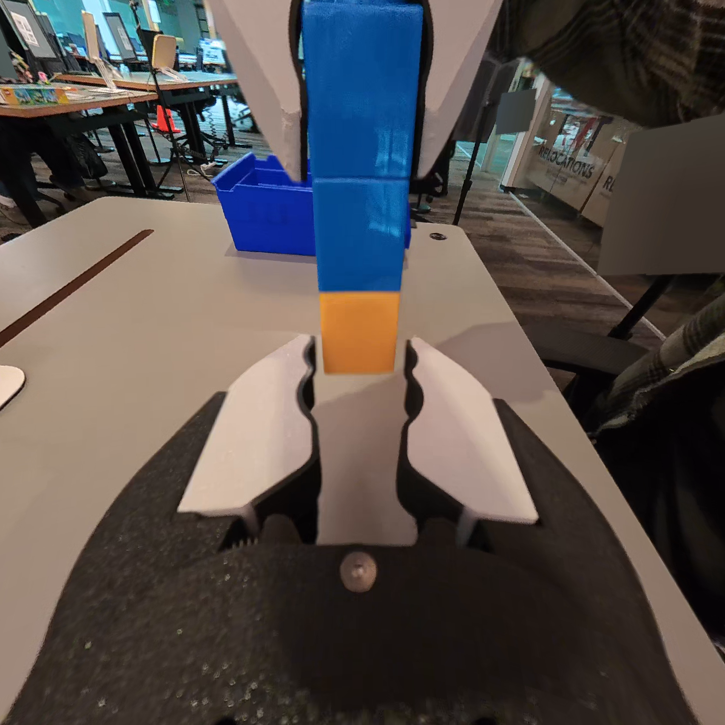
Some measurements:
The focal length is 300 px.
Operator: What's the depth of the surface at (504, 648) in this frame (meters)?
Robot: 0.042
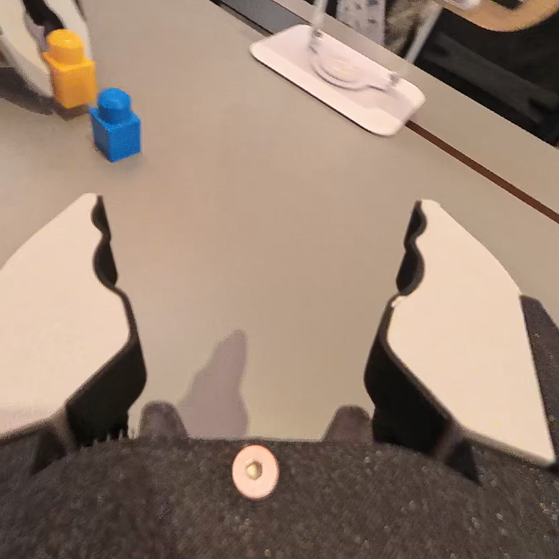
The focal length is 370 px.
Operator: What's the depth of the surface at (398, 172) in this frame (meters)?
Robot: 0.417
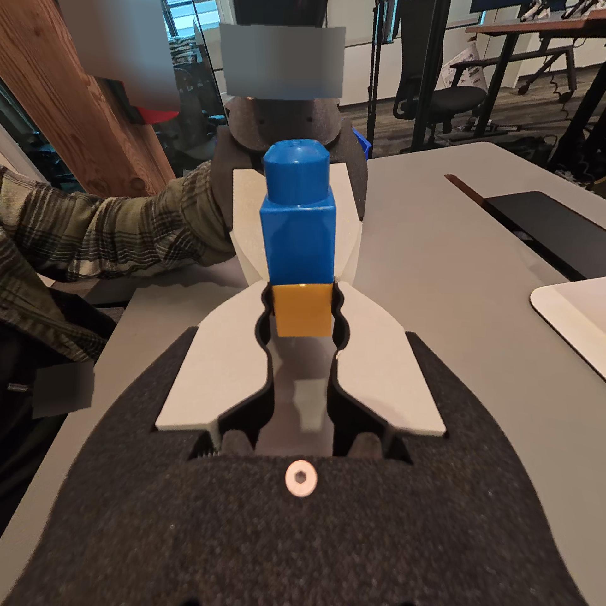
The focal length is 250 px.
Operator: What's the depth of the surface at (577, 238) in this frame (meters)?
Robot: 0.353
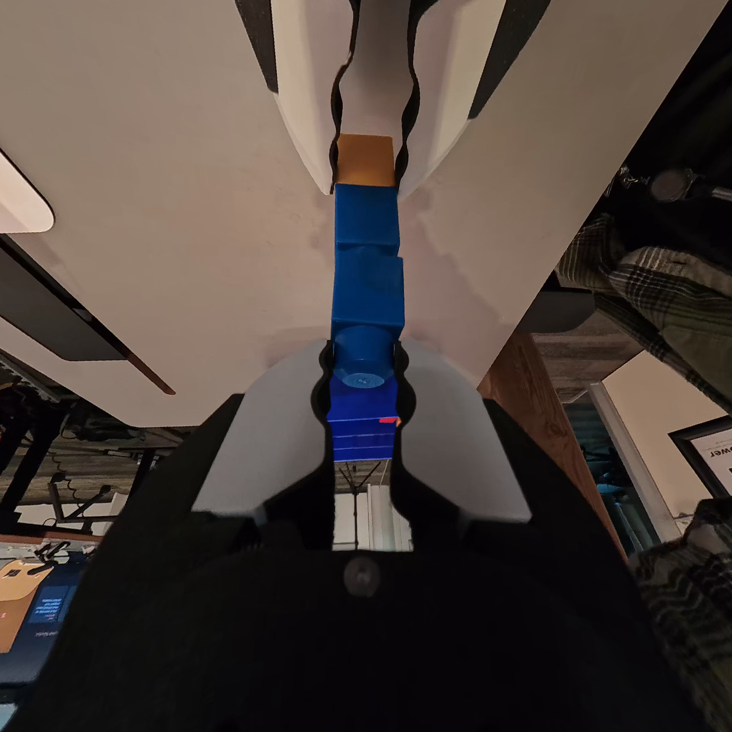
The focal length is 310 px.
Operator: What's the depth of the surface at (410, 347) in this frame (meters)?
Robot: 0.118
